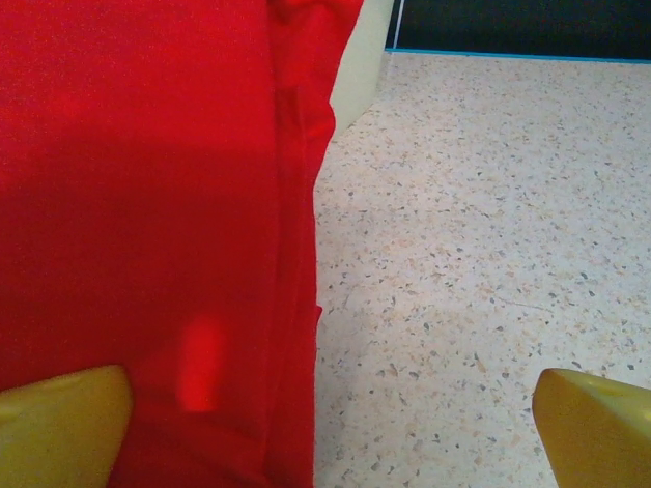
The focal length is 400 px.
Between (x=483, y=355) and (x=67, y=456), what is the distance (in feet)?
0.54

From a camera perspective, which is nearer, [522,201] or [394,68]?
[522,201]

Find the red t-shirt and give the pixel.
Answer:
[138,223]

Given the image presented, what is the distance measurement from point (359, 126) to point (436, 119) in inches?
2.53

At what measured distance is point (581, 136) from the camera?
1.019 feet

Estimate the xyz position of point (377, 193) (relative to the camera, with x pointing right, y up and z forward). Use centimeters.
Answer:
(3.3, 3.2, 25.3)

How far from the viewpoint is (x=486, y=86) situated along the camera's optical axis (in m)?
0.35

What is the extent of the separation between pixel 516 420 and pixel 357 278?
0.09m

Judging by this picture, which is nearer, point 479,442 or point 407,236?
point 479,442

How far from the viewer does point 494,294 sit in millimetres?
207

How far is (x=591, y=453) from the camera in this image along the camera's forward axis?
74mm

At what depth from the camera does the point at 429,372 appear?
6.98 inches

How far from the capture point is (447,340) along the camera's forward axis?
18.8 centimetres

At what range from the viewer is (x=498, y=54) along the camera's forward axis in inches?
15.75

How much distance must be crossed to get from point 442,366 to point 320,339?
5.5 centimetres

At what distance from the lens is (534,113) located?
32.9 centimetres

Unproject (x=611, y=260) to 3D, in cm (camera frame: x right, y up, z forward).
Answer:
(16.2, -0.9, 22.7)

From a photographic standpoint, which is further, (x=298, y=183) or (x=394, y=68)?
(x=394, y=68)
